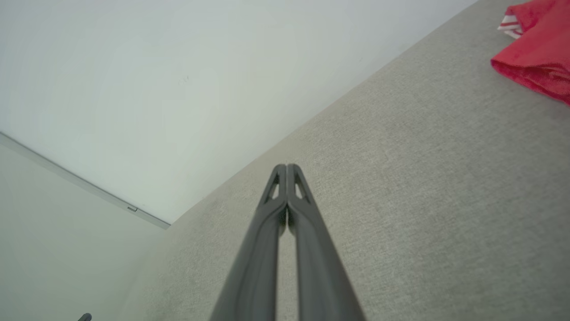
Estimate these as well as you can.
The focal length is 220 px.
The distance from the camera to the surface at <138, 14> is 51.6 centimetres.
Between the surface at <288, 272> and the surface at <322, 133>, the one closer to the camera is the surface at <288, 272>.
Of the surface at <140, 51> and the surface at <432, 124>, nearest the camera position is the surface at <432, 124>.
